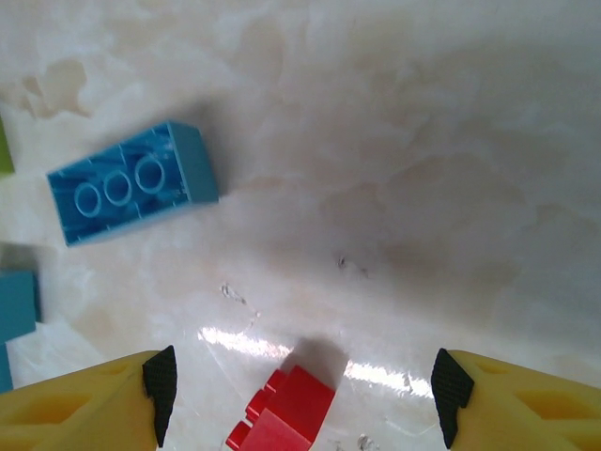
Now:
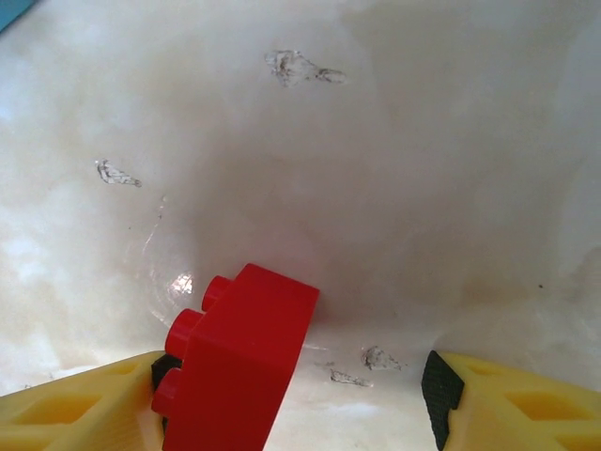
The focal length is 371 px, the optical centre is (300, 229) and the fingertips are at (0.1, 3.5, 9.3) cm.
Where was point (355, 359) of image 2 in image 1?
[354, 443]
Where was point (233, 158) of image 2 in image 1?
[304, 302]
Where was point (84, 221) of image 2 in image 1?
[204, 314]
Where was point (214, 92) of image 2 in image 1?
[301, 265]
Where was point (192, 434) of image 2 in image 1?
out of view
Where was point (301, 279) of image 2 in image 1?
[325, 382]
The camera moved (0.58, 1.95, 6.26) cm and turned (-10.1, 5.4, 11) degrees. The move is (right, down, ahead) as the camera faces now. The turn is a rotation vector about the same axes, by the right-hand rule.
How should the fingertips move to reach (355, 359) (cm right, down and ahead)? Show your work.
Match in image 1: (354, 443)
Lens distortion: small
Without the rotation = (354, 443) rotated by (10.1, -5.4, -11) degrees = (346, 352)
Disparity in x = 346 − 355 = -9 px, too small to triangulate
Depth ≈ 9.3 cm
Right of the camera = (x − centre x) × depth / focal length = (355 − 300) × 9.3 / 371 = 1.4 cm
Down from the camera = (y − centre y) × depth / focal length = (359 − 229) × 9.3 / 371 = 3.3 cm
From the fingertips = (right, down, depth) − fingertips = (1.4, 3.3, 9.3) − (0.1, 3.5, 9.3) = (1.3, -0.2, 0.0) cm
If I closed now, would that point be between the fingertips? yes
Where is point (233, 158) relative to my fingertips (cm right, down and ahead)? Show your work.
Match in image 1: (304, 302)
Lens distortion: small
Without the rotation = (304, 302) rotated by (10.1, -5.4, -11) degrees = (277, 237)
Disparity in y = 237 − 158 = 79 px
Pixels from centre = 237 − 229 = 8 px
Depth = (focal length × move down − pixels from centre × move ahead) / disparity = (371 × 1.95 − 8 × 6.26) / 79 = (723.45 − 50.08) / 79 = 673.37 / 79 = 8.5 cm
Right of the camera = (x − centre x) × depth / focal length = (233 − 300) × 8.5 / 371 = -1.5 cm
Down from the camera = (y − centre y) × depth / focal length = (158 − 229) × 8.5 / 371 = -1.6 cm
From the fingertips = (right, down, depth) − fingertips = (-1.5, -1.6, 8.5) − (0.1, 3.5, 9.3) = (-1.6, -5.1, -0.8) cm
If I closed now, would that point be between the fingertips? no
